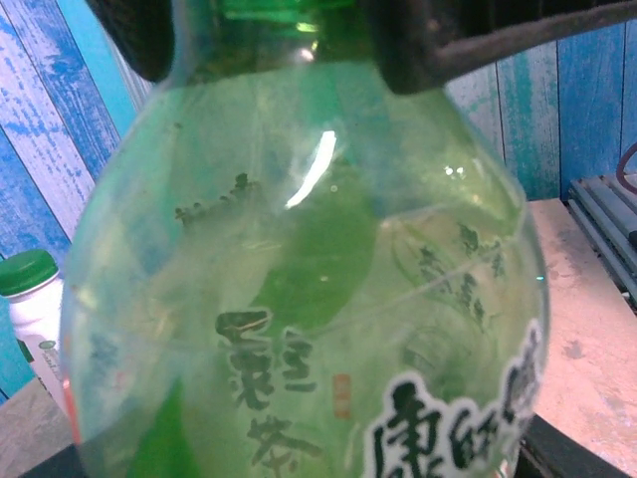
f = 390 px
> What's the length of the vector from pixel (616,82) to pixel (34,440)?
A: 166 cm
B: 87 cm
B: 87 cm
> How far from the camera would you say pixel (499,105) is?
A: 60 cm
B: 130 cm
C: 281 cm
A: 60 cm
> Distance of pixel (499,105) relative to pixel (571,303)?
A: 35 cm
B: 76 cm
A: 35 cm
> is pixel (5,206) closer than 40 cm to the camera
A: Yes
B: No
B: No
